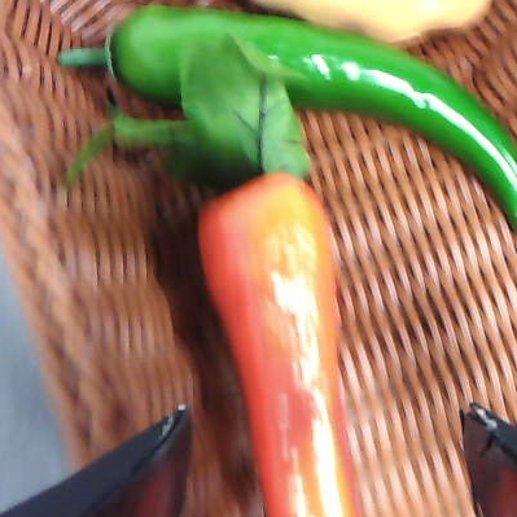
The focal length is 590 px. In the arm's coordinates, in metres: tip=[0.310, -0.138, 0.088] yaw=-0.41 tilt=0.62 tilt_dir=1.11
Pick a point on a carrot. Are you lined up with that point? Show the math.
Carrot: pixel (281, 371)
Where the gripper would land if lowered straight down: (325, 434)
Gap right in the image ≈ -0.013 m
Gap up in the image ≈ 0.017 m
Image right, in the arm's axes = (cos(yaw), sin(yaw)) = (cos(-0.41), sin(-0.41)) = (0.917, -0.399)
Image up, in the arm's axes = (-sin(yaw), cos(yaw)) = (0.399, 0.917)
Move = gap right × image right + gap up × image up = -0.013 × (0.917, -0.399) + 0.017 × (0.399, 0.917) = (-0.005, 0.021) m
Goal = tip + move = (0.310, -0.138) + (-0.005, 0.021) = (0.305, -0.117) m
Length of the move = √((-0.005)² + 0.021²) = 0.022 m
Lined up (within 0.02 m)? 0.022 ≥ 0.02, so no
